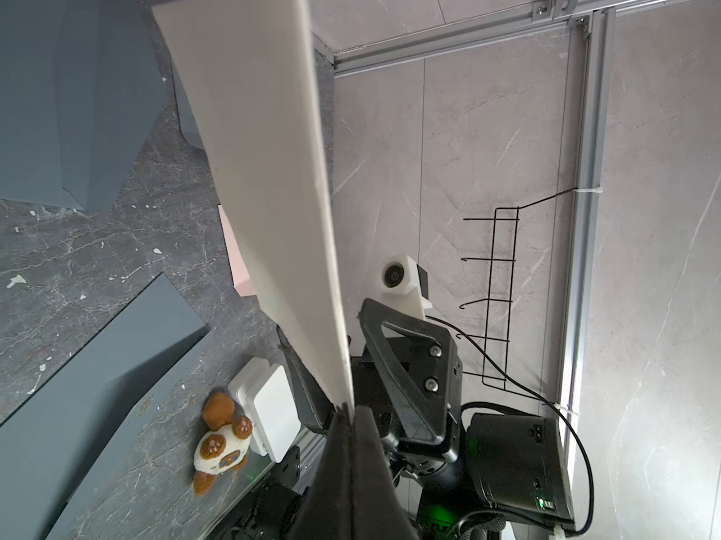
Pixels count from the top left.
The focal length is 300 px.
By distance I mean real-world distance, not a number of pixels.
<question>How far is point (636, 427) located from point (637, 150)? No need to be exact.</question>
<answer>Estimated: 45cm.</answer>
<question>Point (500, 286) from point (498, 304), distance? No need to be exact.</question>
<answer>It's about 3cm.</answer>
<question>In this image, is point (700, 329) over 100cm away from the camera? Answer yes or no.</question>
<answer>no</answer>
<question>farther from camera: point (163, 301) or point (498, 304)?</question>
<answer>Point (498, 304) is deeper.</answer>
